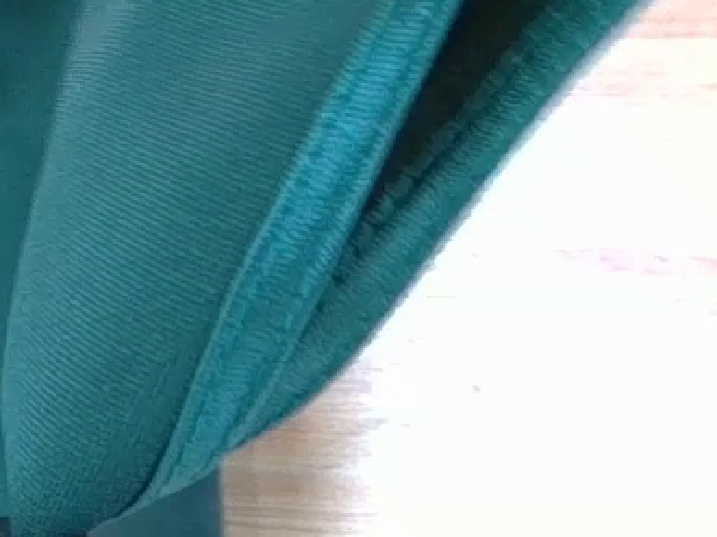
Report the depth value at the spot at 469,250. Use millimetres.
271

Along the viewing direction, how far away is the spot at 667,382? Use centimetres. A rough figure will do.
28

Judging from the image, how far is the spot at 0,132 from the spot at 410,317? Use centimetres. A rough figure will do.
10

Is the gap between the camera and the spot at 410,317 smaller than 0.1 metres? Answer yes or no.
No.

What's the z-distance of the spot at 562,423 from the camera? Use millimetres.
280

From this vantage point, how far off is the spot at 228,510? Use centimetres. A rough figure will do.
28

